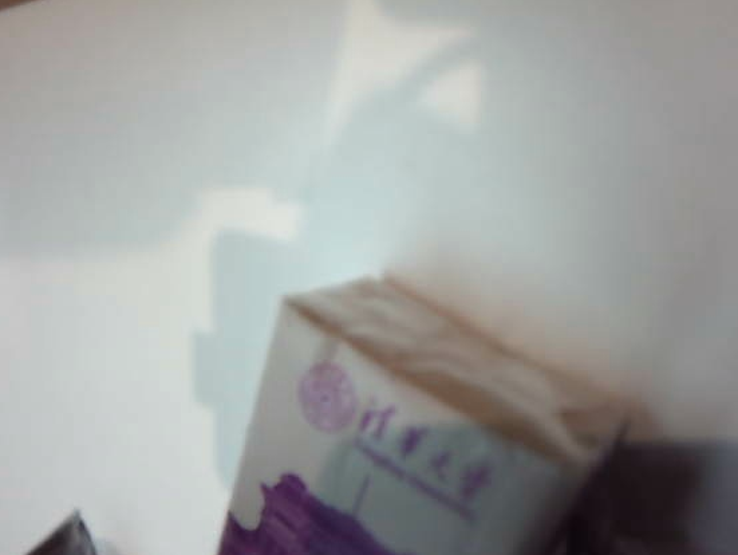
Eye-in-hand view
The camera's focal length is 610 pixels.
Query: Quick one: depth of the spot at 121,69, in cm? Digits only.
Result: 15.0
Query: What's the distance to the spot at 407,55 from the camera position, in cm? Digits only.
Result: 11.0
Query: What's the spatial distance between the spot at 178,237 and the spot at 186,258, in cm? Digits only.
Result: 0.5
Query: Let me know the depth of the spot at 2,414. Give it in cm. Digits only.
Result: 20.8
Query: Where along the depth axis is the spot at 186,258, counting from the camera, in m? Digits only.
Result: 0.148
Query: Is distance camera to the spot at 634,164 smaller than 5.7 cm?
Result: No
